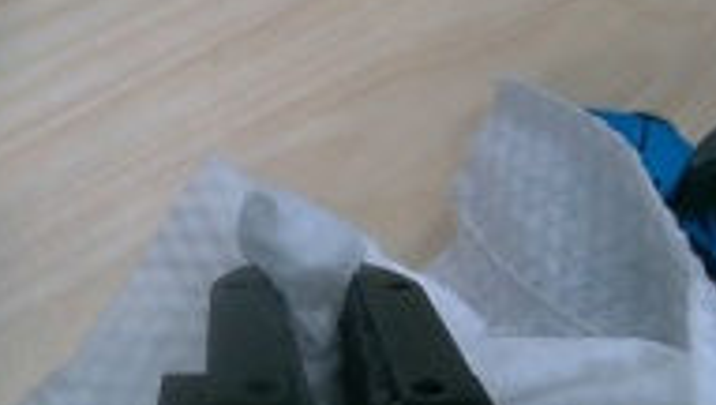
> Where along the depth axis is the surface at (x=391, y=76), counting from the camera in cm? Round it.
approx. 18 cm
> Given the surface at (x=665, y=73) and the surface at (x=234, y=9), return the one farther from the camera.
the surface at (x=665, y=73)
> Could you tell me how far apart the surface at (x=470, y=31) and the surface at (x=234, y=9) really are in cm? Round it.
approx. 6 cm
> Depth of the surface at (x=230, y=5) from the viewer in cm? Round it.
approx. 17 cm
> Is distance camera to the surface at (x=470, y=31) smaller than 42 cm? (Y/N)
Y
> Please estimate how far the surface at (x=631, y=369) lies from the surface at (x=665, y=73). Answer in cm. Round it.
approx. 15 cm
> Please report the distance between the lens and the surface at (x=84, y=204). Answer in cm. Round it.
approx. 14 cm
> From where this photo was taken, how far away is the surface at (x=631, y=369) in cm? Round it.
approx. 9 cm
